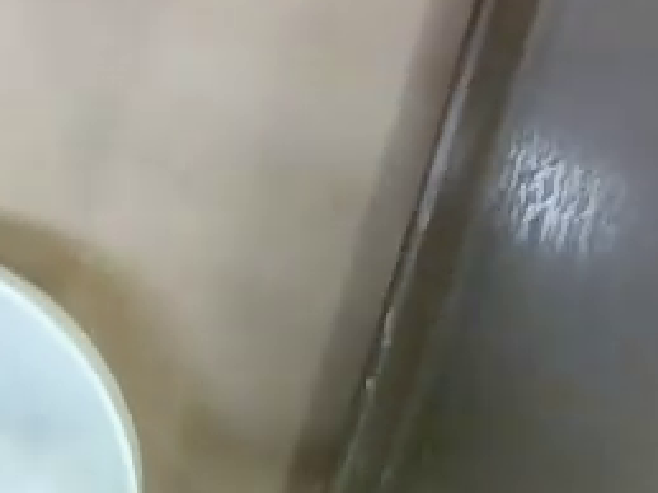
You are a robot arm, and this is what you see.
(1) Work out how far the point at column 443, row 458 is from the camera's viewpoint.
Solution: About 238 millimetres.
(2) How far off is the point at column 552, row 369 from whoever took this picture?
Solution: About 234 millimetres from the camera.
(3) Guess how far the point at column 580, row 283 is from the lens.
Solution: Roughly 230 millimetres from the viewpoint.
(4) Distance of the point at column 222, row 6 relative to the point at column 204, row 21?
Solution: About 6 millimetres, straight-line.
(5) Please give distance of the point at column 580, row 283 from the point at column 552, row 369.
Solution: Around 24 millimetres, point to point.
